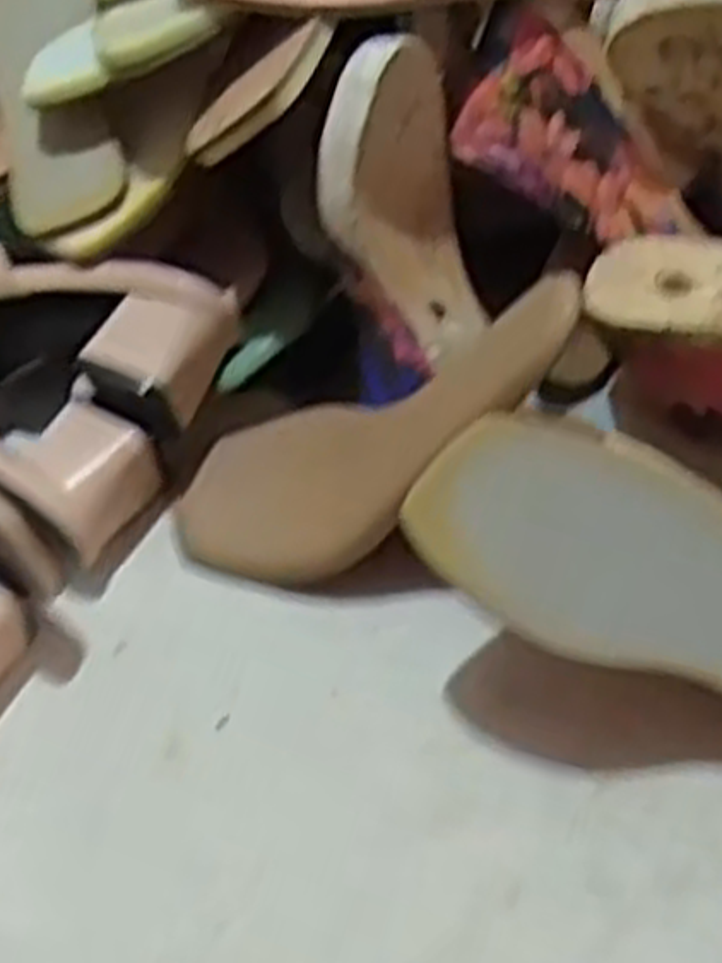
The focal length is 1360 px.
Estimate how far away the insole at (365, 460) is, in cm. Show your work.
Endpoints: (176, 529), (578, 324)
True size: about 20.3 cm
Size in pixels = sqrt((578 - 176)^2 + (529 - 324)^2) = 451 px
Depth = focal length * true size / size in pixels = 1360 * 20.3 / 451 = 61.2 cm
